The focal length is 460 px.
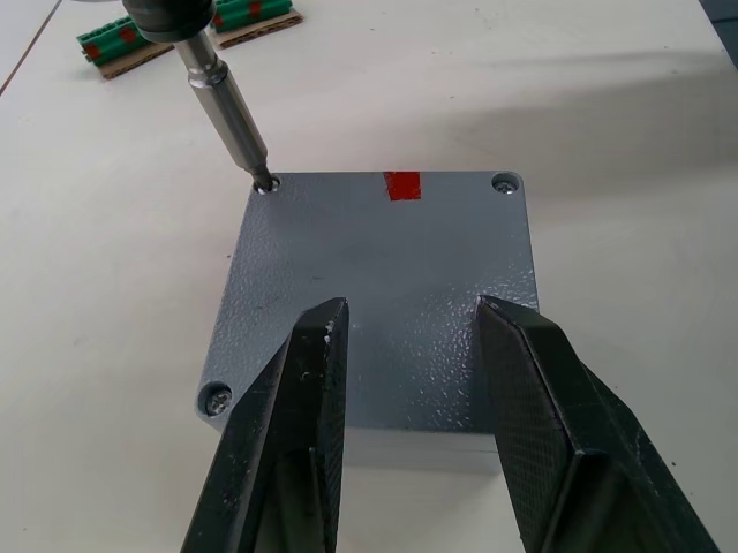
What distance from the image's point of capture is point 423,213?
0.400 feet

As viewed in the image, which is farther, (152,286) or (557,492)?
(152,286)

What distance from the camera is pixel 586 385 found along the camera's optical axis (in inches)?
2.58

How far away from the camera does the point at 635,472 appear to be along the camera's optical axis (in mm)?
56

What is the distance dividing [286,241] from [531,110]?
6.47 inches

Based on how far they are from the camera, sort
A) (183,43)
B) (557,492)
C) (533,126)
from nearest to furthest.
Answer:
(557,492) → (183,43) → (533,126)

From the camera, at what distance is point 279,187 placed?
0.128 metres

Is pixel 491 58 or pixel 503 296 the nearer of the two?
pixel 503 296

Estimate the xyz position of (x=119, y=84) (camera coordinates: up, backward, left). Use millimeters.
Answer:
(107, -251, 141)

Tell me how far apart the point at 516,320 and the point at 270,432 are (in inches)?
1.81

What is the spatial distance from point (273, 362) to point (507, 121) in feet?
0.631

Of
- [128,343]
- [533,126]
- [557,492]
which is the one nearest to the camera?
[557,492]

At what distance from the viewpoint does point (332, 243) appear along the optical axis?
118 mm

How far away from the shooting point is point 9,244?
0.198 m

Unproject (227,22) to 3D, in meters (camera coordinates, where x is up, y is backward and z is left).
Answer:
(0.144, -0.255, 0.081)

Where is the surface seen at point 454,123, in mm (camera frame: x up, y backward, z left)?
(75, -221, -42)

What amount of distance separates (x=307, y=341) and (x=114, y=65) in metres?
0.257

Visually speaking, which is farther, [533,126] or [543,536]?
[533,126]

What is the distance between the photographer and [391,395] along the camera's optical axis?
0.318ft

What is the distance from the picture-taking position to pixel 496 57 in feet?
0.798

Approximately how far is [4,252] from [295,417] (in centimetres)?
20.5

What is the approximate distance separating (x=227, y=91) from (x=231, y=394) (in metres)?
0.069

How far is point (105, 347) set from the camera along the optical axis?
0.169 m
